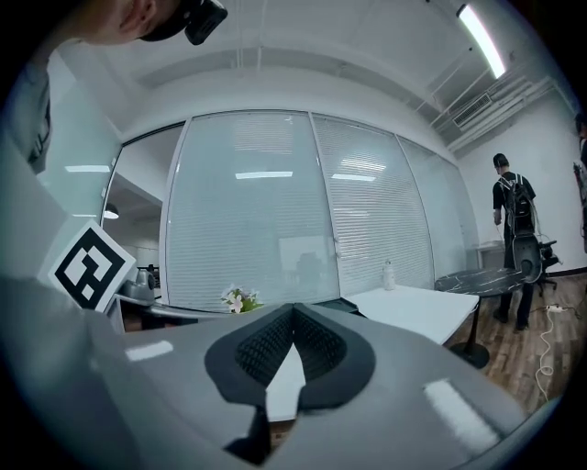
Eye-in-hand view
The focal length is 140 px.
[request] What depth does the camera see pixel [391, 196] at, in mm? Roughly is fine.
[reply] Around 1060 millimetres
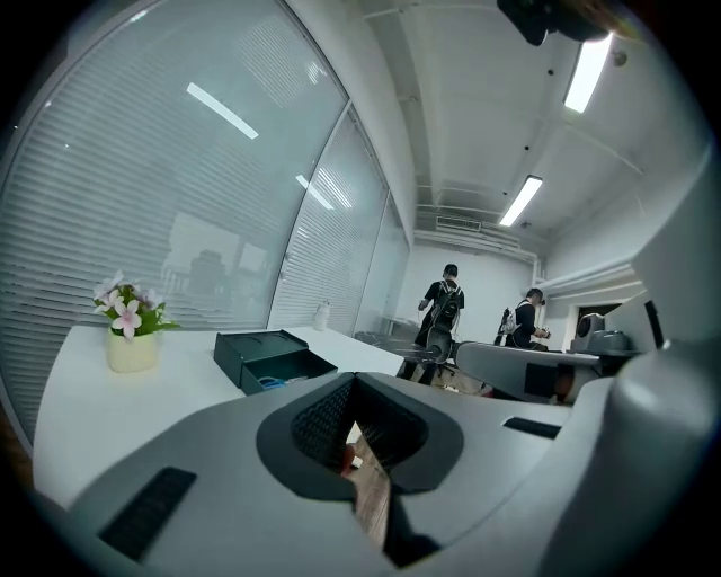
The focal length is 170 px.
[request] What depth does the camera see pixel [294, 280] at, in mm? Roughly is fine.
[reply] Around 906 millimetres
